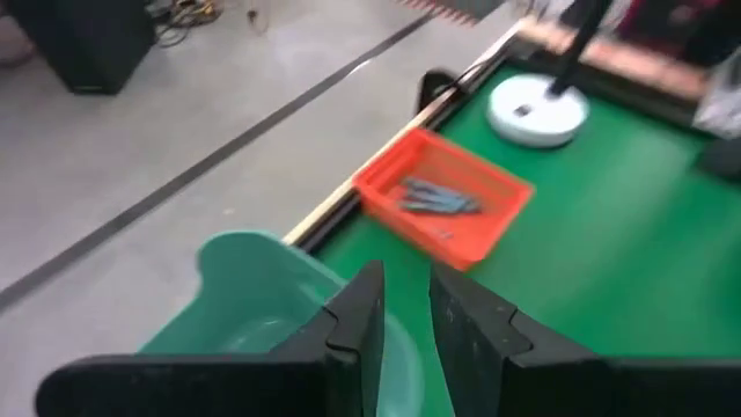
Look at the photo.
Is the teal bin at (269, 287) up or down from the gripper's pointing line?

Down.

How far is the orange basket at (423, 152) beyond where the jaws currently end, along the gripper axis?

34.3 centimeters.

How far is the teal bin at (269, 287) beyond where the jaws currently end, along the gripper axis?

18.3 centimeters.

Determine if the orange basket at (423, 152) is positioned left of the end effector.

No.

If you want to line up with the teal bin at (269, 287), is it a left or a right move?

Left.

